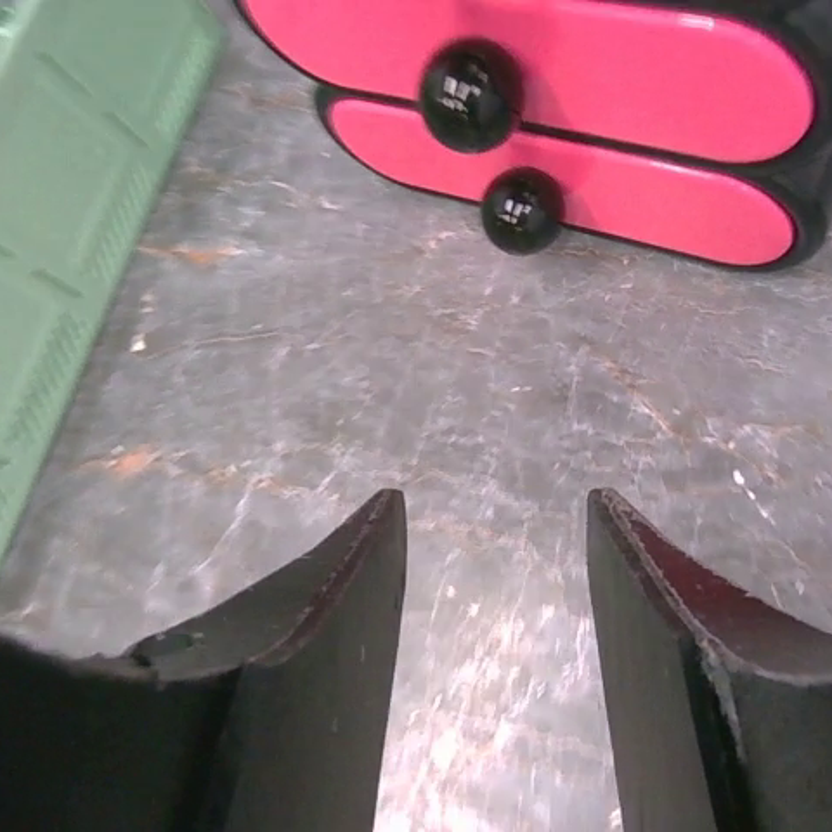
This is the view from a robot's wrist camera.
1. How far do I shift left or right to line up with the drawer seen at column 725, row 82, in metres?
0.056 m right.
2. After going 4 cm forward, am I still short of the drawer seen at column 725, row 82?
Yes.
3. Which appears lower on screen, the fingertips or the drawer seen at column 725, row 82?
The fingertips.
